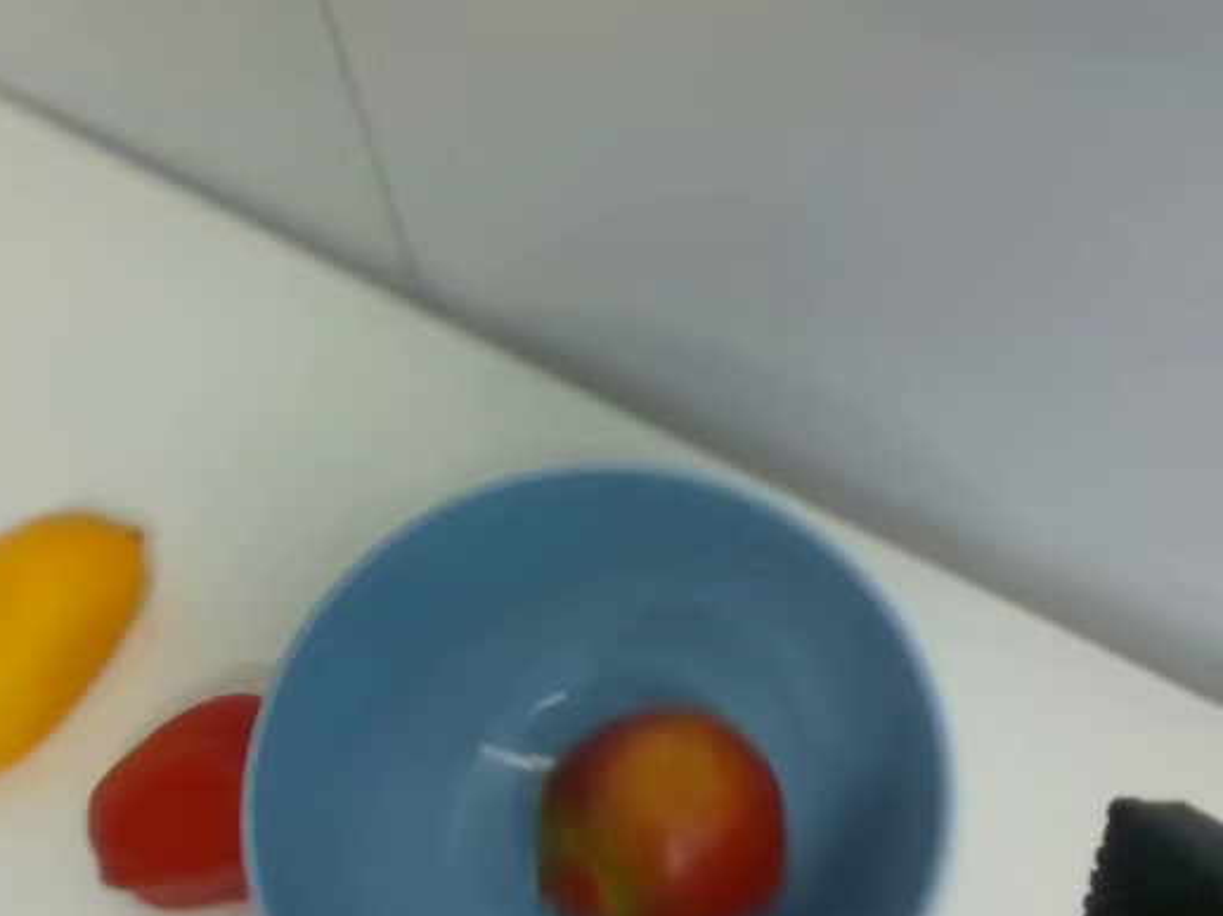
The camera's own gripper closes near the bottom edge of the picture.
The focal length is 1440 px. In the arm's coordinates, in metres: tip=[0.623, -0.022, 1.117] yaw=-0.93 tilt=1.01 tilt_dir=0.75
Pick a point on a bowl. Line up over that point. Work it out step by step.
Bowl: pixel (398, 689)
Spot straight below the gripper: below the picture
Offset right in the picture ~ -0.067 m
Offset up in the picture ~ 0.187 m
Picture right, in the arm's axes = (cos(yaw), sin(yaw)) = (cos(-0.93), sin(-0.93)) = (0.598, -0.802)
Picture up, in the arm's axes = (-sin(yaw), cos(yaw)) = (0.802, 0.598)
Move = offset right * picture right + offset up * picture up = -0.067 * (0.598, -0.802) + 0.187 * (0.802, 0.598) = (0.110, 0.166) m
Target = tip + move = (0.623, -0.022) + (0.110, 0.166) = (0.733, 0.144) m
Length of the move = sqrt(0.110**2 + 0.166**2) = 0.199 m
Lined up to begin with (within 0.02 m)? 0.199 >= 0.02, so no
